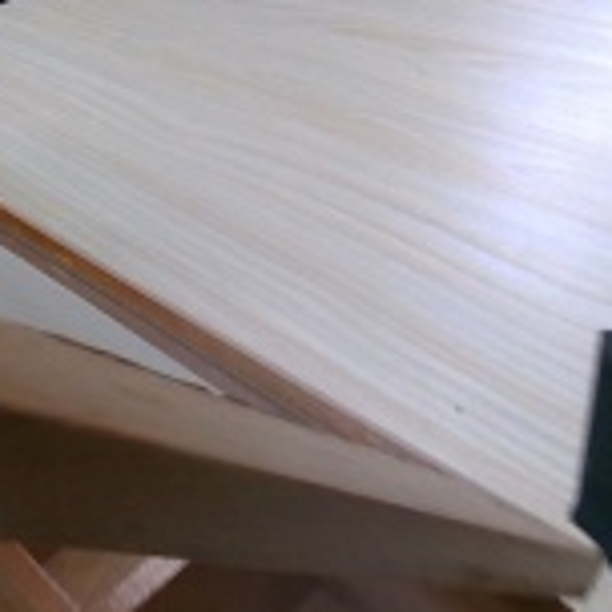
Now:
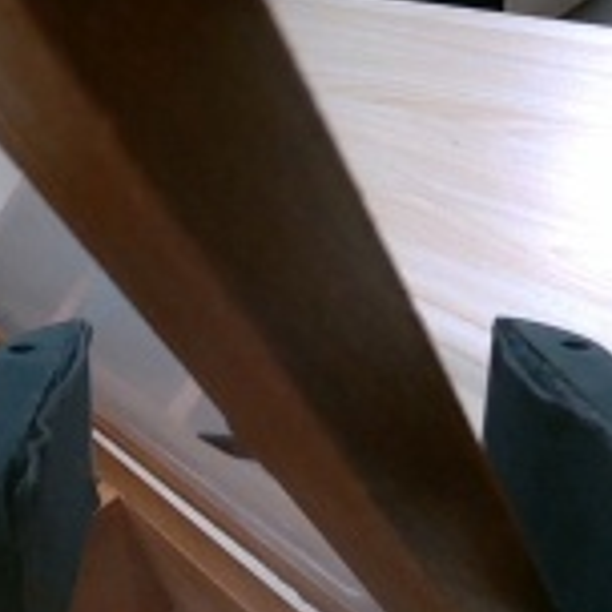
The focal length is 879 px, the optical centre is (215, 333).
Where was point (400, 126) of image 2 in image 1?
[369, 56]
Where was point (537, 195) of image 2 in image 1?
[498, 119]
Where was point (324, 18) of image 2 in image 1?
out of view
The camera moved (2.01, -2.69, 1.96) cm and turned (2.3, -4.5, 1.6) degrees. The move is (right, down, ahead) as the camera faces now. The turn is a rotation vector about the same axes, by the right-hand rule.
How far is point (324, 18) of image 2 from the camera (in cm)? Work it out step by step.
In image 1: out of view, so can't triangulate
Depth by eye ≈ 57.6 cm
